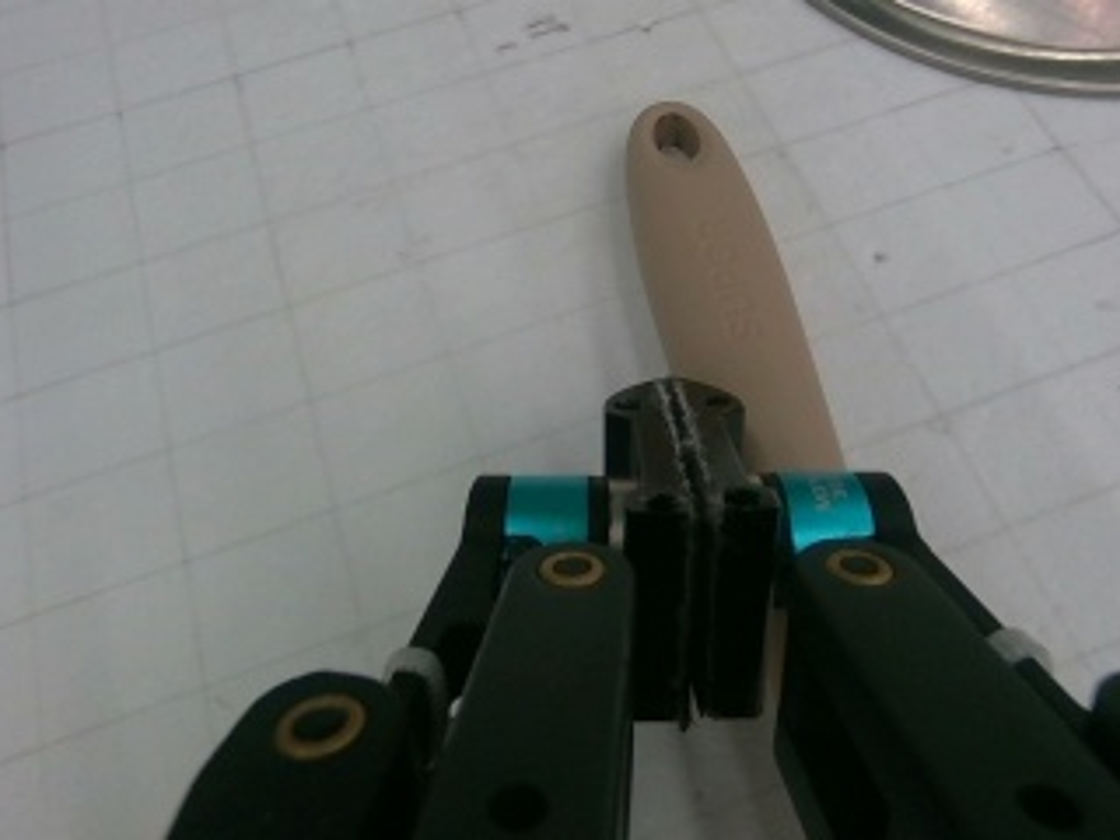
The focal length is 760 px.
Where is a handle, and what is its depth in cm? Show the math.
Pixel: (726, 309)
Opposite edges: (657, 315), (787, 274)
Apparent size = √((787 - 657)² + (315 - 274)²) = 136 px
Real size ≈ 1.9 cm
Depth = focal length · real size / apparent size = 760 · 1.9 / 136 = 10.6 cm
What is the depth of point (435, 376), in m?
0.127
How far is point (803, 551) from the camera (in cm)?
7.0
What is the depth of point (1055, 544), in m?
0.111
